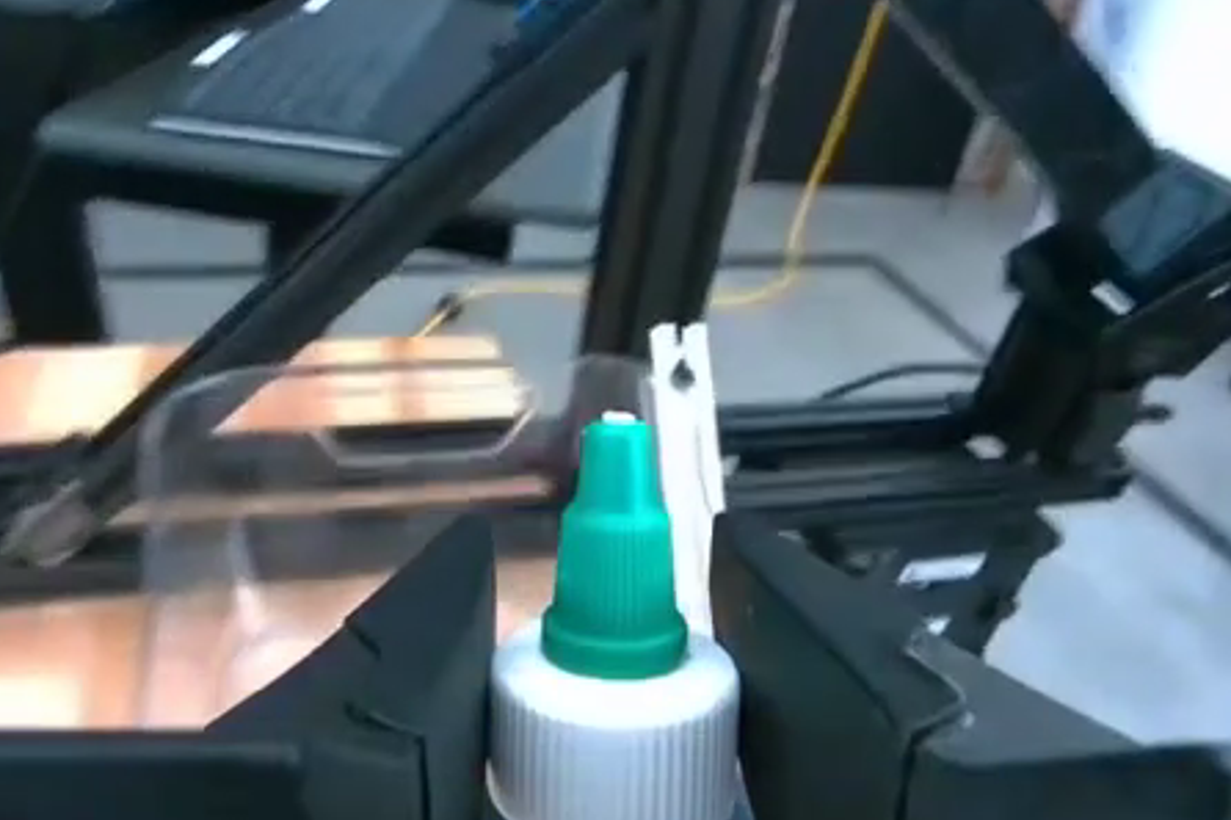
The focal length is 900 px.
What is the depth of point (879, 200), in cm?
318.7
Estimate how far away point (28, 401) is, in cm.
41.6
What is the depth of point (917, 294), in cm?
256.1
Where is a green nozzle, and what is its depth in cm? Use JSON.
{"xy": [616, 553], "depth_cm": 8.5}
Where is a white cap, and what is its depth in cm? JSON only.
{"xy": [603, 757], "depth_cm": 7.9}
